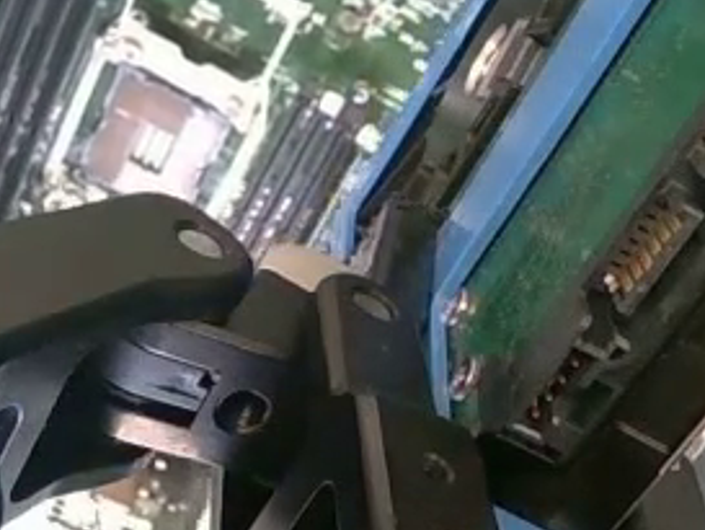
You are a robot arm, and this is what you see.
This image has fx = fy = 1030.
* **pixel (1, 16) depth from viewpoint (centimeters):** 45
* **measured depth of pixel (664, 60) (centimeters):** 11
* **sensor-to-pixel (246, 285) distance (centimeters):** 11
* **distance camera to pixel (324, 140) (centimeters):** 46
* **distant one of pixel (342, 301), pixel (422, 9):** pixel (422, 9)
